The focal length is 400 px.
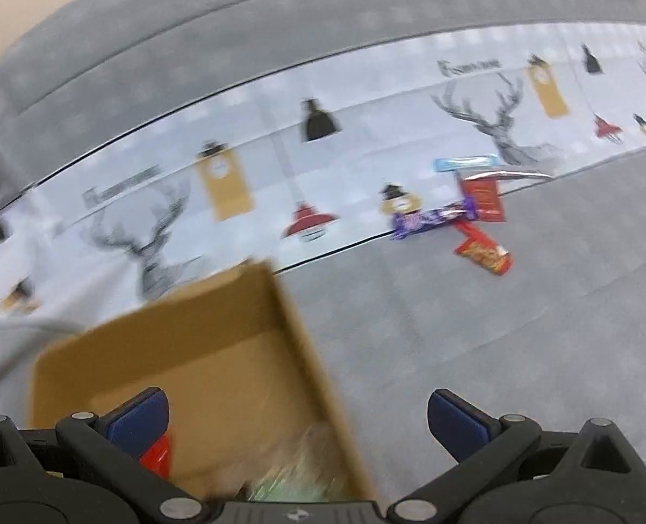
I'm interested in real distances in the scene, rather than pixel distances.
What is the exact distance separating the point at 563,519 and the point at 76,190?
687mm

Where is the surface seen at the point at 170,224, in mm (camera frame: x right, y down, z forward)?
(-244, -63, 608)

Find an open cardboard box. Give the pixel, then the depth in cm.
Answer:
(215, 324), 40.4 cm

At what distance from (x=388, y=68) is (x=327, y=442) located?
0.550 m

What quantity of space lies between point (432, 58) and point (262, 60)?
0.915 feet

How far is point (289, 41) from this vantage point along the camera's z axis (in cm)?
54.6

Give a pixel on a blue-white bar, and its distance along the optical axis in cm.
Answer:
(465,162), 61.0 cm

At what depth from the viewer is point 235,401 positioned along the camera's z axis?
0.387 m

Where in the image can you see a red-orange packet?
[483,254]

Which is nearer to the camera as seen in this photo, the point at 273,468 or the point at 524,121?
the point at 273,468

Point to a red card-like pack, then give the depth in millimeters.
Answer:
(481,197), 551 millimeters

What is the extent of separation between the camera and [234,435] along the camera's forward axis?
1.181 feet

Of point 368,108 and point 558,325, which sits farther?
point 368,108

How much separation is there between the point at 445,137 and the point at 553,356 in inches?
15.66

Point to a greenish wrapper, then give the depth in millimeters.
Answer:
(295,474), 316 millimeters

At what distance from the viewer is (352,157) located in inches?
24.27

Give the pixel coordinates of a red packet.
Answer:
(156, 455)

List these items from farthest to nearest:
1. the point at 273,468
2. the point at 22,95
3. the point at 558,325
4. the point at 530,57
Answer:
1. the point at 530,57
2. the point at 22,95
3. the point at 558,325
4. the point at 273,468

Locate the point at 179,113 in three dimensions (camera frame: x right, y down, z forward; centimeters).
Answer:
(-21.6, -23.3, 55.6)

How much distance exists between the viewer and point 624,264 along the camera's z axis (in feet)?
1.411

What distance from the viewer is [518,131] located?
0.625 metres

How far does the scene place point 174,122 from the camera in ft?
1.834

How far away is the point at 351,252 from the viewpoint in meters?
0.538
